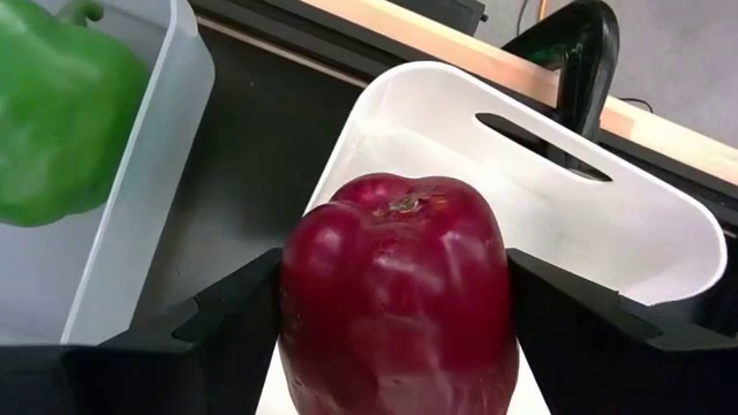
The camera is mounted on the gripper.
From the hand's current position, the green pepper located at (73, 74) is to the left.
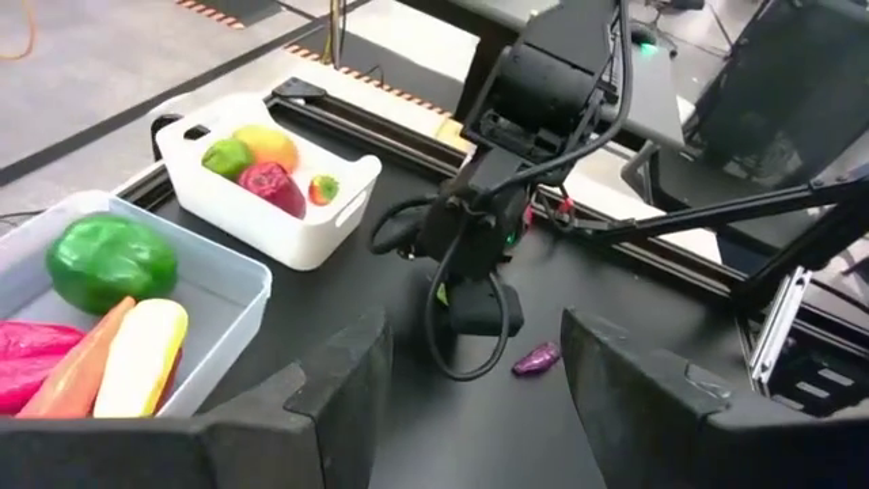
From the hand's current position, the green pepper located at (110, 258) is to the left.
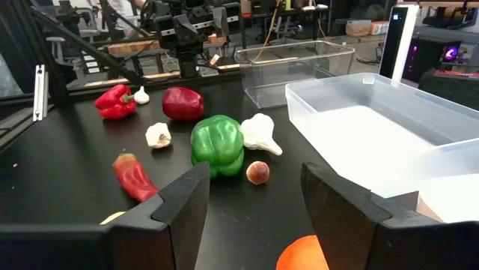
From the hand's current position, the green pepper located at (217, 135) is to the left.
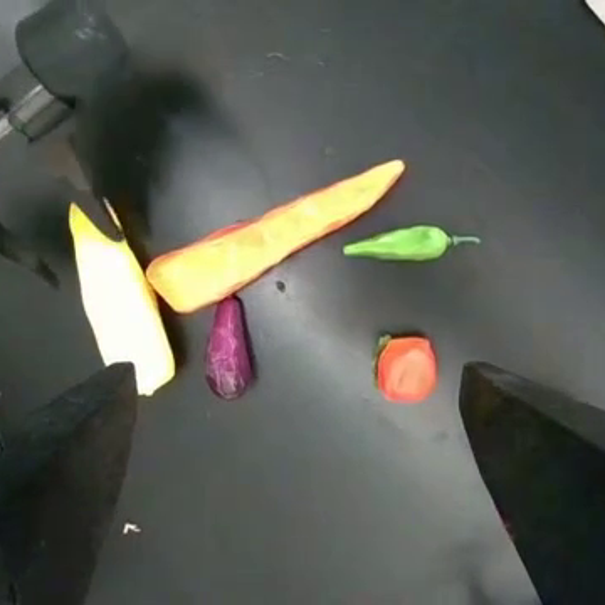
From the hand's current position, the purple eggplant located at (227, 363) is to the left.
